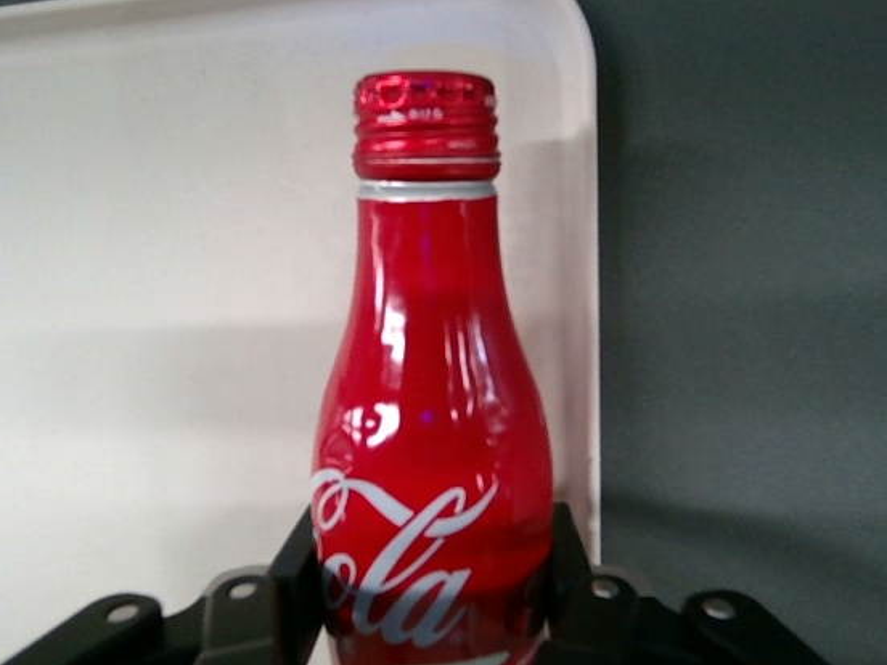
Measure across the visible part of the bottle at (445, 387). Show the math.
True span ≈ 4.0 cm
Edge pixels: (327, 387), (534, 387)
Span in pixels = 534 - 327 = 207 px
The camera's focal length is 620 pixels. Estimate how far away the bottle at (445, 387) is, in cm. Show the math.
Depth = focal length · true span / span in pixels = 620 · 4.0 / 207 = 12.0 cm
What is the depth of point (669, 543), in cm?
18.3
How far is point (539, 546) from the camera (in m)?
0.122
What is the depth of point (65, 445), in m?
0.218
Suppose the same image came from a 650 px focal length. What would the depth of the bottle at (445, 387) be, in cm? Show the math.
Depth = focal length · true span / span in pixels = 650 · 4.0 / 207 = 12.6 cm
